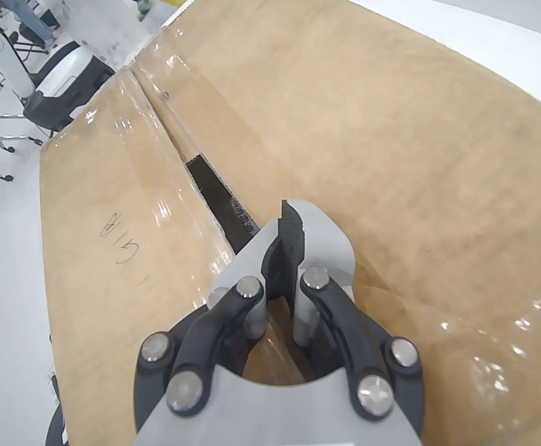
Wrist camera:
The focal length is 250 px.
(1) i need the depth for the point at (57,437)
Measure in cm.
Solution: 66.9 centimeters
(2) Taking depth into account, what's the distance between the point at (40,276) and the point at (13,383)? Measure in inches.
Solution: 23.6 inches
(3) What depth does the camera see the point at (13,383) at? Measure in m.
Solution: 1.348 meters
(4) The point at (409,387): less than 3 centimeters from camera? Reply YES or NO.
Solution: NO
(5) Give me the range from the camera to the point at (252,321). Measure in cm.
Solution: 8.3 centimeters
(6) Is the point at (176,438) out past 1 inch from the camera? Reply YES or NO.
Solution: YES
